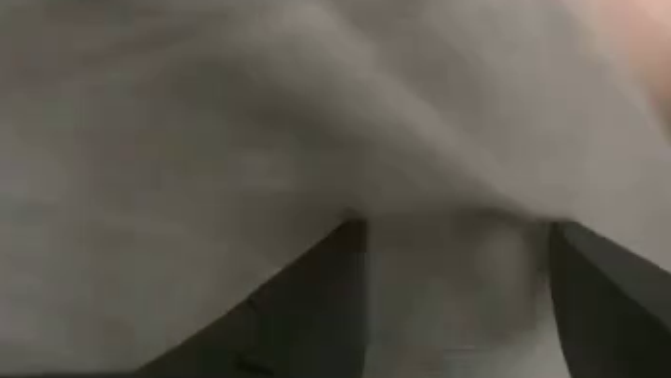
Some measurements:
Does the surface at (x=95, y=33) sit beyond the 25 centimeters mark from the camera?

no

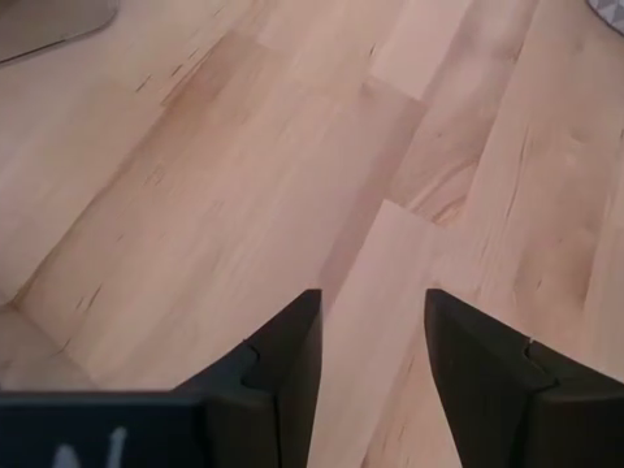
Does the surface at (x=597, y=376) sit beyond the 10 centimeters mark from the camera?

no

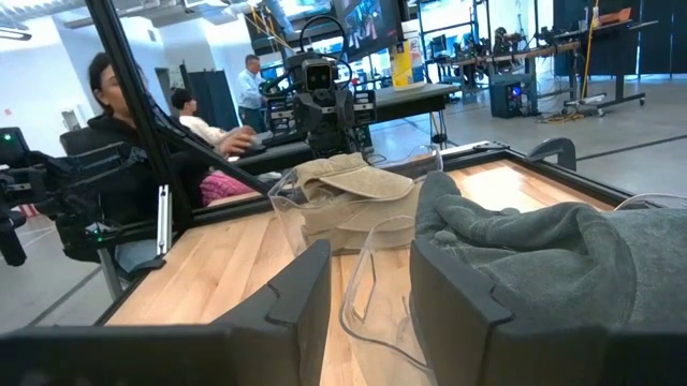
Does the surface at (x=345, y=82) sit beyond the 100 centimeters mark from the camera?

no

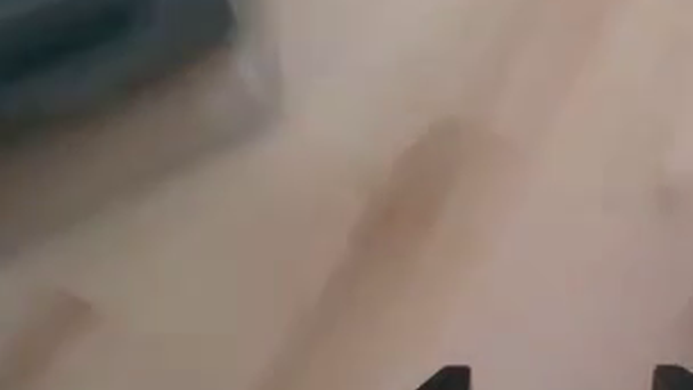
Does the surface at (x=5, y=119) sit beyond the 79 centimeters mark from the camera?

no

